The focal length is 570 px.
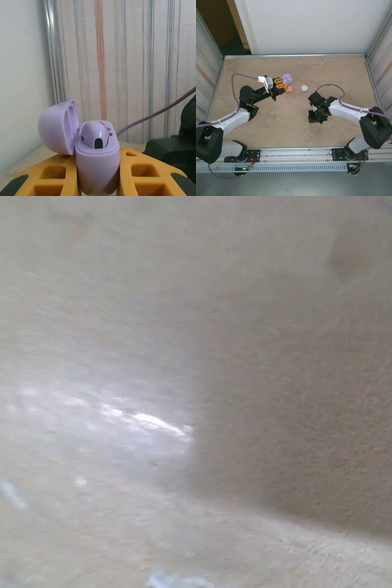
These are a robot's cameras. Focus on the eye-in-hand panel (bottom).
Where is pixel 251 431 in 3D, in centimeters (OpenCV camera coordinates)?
(1.0, 0.8, 10.7)

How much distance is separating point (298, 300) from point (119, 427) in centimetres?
4.4

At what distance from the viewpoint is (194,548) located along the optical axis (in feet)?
0.392

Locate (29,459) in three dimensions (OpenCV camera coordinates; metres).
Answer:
(-0.037, 0.015, 0.124)

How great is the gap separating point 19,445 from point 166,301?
48 millimetres

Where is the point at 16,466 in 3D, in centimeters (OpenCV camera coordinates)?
(-4.0, 1.7, 12.6)

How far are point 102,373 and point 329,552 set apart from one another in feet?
0.189

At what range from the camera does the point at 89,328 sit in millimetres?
109

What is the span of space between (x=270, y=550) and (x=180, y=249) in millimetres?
62

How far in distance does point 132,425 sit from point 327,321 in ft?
0.142

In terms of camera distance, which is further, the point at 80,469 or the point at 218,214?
the point at 80,469

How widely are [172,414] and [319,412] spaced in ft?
0.093

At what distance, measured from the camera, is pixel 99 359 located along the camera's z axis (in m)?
0.111

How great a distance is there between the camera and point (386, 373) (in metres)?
0.097

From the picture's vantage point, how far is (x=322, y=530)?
4.32 inches

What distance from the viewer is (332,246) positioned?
0.304ft

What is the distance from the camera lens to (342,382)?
10.0 centimetres

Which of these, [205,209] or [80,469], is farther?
[80,469]

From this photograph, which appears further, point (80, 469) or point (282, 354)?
point (80, 469)

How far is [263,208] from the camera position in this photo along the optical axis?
0.094 meters

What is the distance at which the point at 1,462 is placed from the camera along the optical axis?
12.7 centimetres
